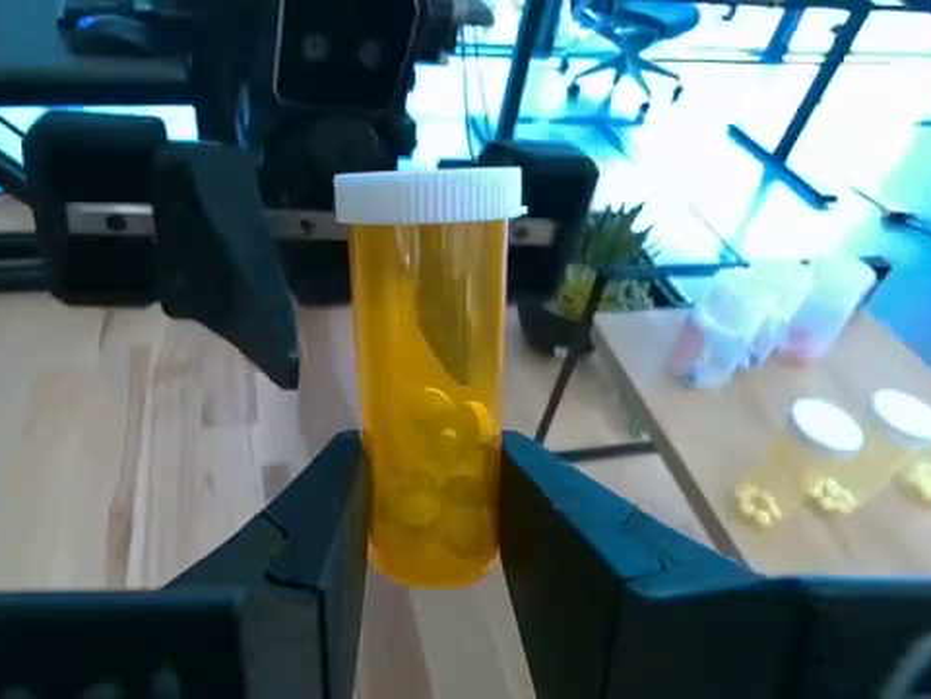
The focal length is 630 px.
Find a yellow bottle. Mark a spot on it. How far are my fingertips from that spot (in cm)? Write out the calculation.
Where the fingertips would meet: at (437, 457), depth ≈ 10.9 cm
Yellow bottle: at (431, 379), depth ≈ 9.2 cm
Forward = object depth - fingertip depth = 9.2 - 10.9 = -1.7 cm
Right of the fingertips ≈ -0.2 cm
Down from the fingertips ≈ -1.4 cm
Distance = √(forward² + right² + down²) = √((-1.7)² + (-0.2)² + (-1.4)²) = 2.2 cm
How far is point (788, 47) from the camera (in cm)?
342.5
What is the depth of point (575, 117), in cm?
315.7
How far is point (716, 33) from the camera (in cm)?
339.8
